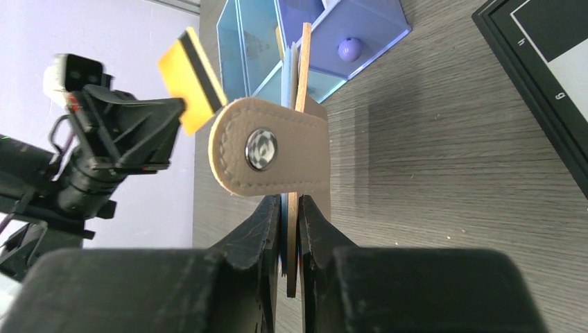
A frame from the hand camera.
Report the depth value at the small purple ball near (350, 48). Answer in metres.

0.237 m

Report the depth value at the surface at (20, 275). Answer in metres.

0.313 m

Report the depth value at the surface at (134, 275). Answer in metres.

0.033 m

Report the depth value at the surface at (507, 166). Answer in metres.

0.178 m

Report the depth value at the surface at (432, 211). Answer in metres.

0.218 m

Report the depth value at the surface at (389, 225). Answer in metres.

0.248 m

